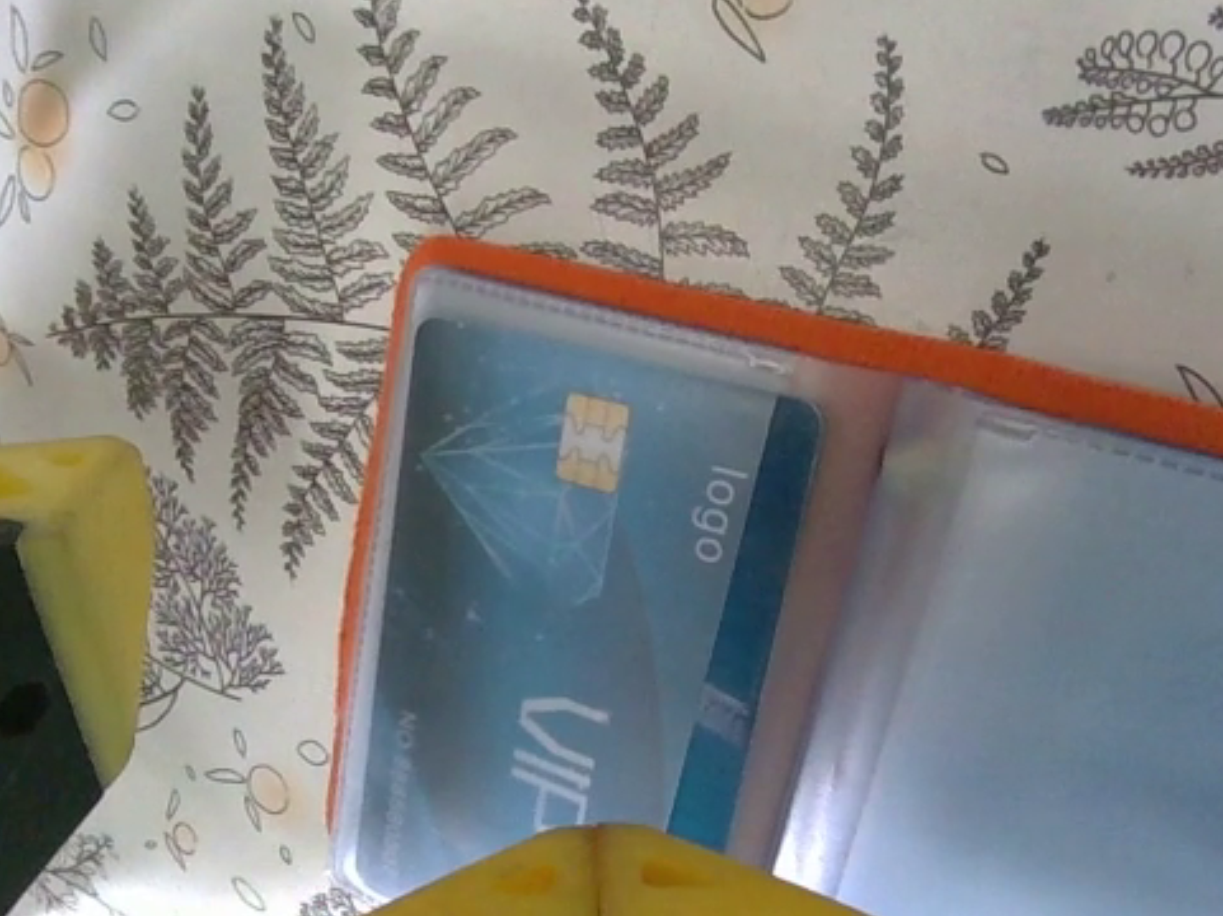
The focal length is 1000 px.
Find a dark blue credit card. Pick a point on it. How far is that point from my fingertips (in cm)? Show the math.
Where the fingertips would meet: at (597, 876), depth ≈ 9.3 cm
Dark blue credit card: at (596, 522), depth ≈ 12.2 cm
Ahead = object depth - fingertip depth = 12.2 - 9.3 = 2.9 cm
Right of the fingertips ≈ 0.0 cm
Down from the fingertips ≈ -3.3 cm
Total distance = sqrt(ahead^2 + right^2 + down^2) = sqrt(2.9^2 + 0.0^2 + (-3.3)^2) = 4.4 cm
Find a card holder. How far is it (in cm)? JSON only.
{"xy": [1025, 670], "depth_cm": 11.3}
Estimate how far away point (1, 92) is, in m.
0.172
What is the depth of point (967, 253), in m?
0.110
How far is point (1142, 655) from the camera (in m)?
0.106
